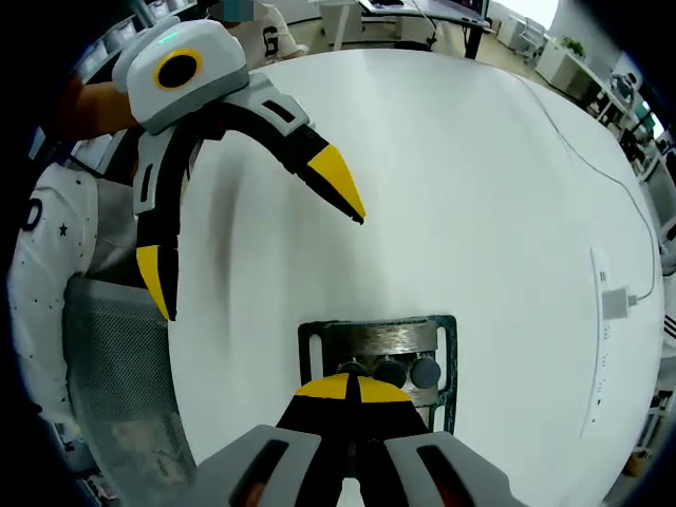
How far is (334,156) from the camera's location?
4.82 inches

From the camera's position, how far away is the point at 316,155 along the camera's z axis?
0.120 meters

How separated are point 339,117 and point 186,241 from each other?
0.817 ft

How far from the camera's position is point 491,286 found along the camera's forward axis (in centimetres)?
18.3

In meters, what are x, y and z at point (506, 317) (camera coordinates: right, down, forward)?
(0.154, 0.049, 0.175)

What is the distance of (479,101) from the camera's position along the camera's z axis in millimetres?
235

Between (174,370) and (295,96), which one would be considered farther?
(295,96)

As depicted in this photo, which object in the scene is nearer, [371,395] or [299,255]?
[371,395]

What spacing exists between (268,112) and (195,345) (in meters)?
0.237

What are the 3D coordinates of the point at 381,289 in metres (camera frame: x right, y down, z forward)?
(0.029, 0.020, 0.193)

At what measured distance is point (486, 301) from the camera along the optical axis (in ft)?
0.593

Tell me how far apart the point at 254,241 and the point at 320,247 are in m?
0.072

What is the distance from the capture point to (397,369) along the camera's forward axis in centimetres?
11.9

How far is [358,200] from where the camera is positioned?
0.131 metres

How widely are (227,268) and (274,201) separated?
0.285ft

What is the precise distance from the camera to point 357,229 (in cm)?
20.6

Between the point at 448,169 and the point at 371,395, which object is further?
the point at 448,169

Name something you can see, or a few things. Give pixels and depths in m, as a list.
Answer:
- vise (446, 340): 0.176 m
